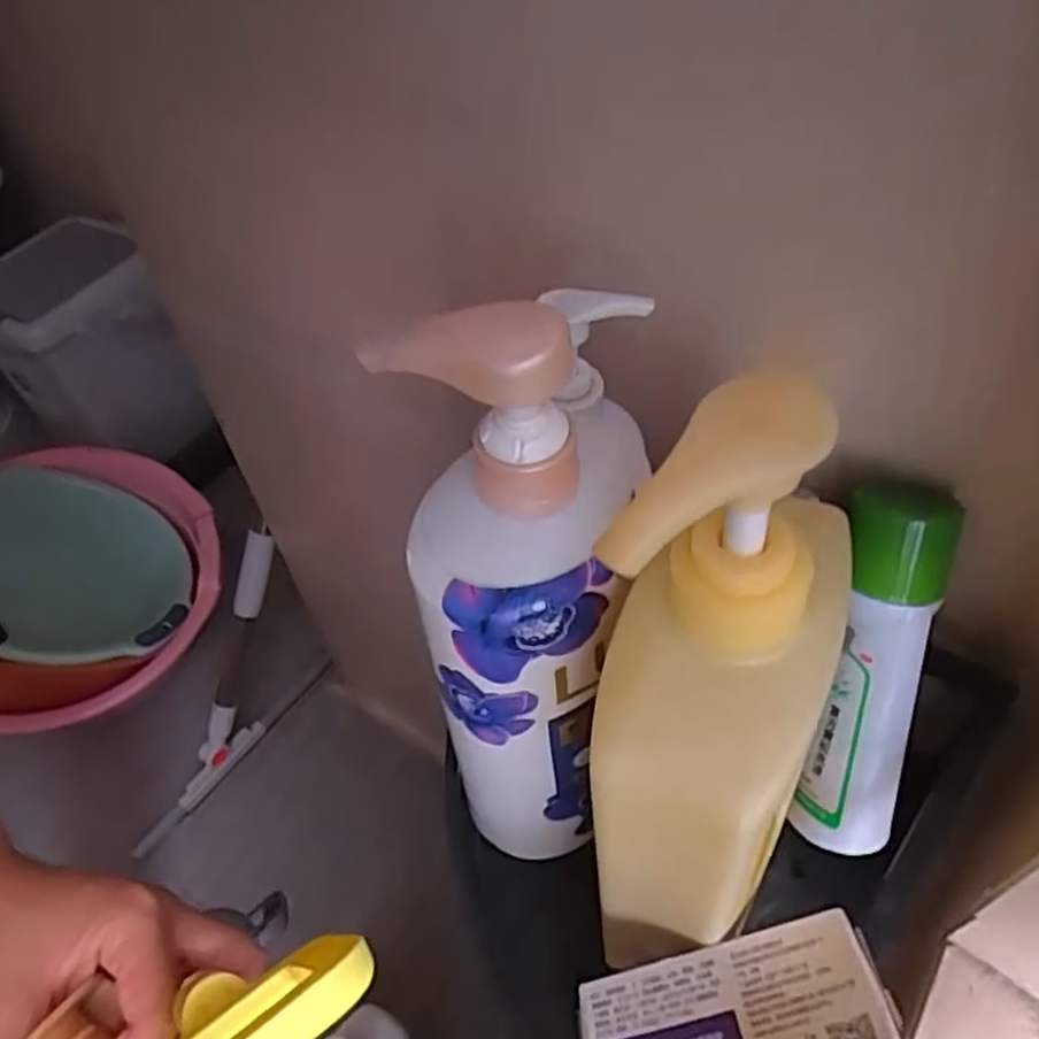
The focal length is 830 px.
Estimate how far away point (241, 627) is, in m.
0.893
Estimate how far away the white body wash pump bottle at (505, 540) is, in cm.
30.9
